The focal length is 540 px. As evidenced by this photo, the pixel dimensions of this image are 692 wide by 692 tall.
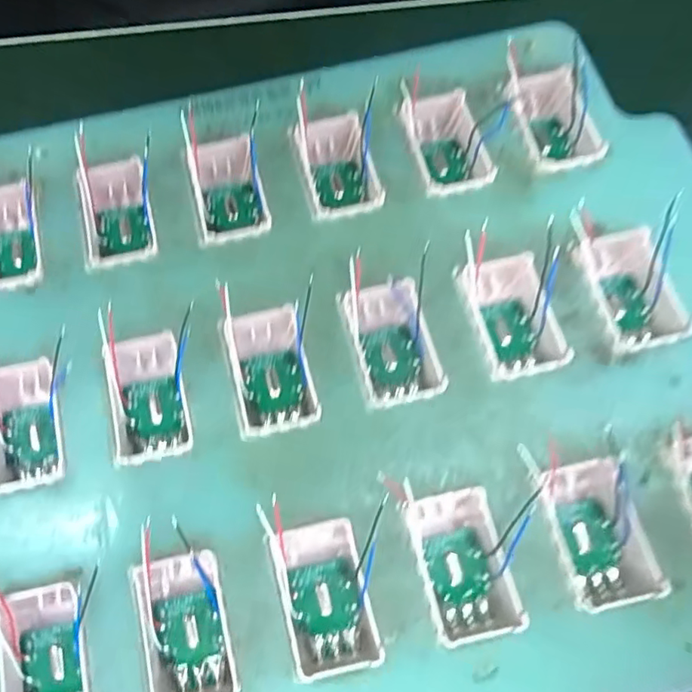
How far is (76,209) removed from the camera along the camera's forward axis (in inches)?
5.84

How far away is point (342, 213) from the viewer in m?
0.16

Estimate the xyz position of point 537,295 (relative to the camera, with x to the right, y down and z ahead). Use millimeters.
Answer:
(49, -13, 153)

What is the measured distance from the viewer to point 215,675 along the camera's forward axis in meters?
0.12

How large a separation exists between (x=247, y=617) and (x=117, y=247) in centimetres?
10.8

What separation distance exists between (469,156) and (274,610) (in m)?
0.14

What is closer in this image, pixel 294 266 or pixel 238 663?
pixel 238 663

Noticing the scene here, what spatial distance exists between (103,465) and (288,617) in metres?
0.06

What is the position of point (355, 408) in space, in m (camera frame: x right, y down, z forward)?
(0.002, 0.016, 0.137)

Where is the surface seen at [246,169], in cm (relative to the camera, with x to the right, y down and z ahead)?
(-3.1, -5.3, 16.5)

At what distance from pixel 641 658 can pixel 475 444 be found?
5.5cm

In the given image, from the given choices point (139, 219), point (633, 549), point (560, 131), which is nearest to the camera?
point (633, 549)

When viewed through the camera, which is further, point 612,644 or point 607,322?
point 607,322

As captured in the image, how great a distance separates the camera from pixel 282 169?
0.16 metres

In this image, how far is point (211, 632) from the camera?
0.12 metres

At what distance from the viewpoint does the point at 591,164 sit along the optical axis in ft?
0.55

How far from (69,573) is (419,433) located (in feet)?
0.29

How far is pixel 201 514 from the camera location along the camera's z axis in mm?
124

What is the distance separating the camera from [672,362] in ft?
0.49

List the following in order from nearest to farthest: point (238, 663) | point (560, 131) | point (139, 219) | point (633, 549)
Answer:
point (238, 663) < point (633, 549) < point (139, 219) < point (560, 131)

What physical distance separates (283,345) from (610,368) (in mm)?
83

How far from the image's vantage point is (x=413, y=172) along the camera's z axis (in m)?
0.16
